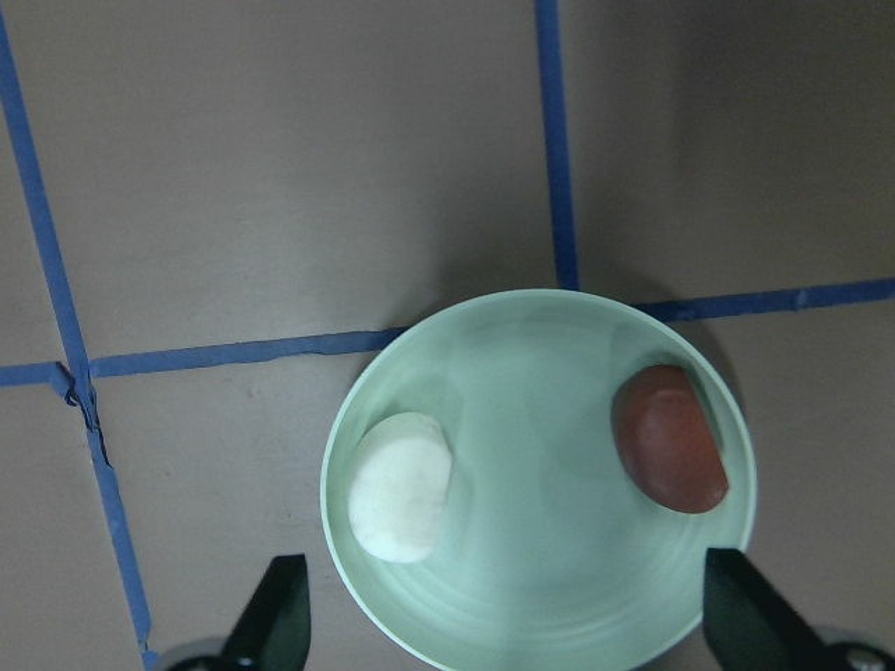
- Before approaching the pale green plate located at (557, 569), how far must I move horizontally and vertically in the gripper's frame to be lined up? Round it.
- 4 cm right and 8 cm down.
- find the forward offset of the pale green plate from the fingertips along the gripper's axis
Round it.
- Around 16 cm.
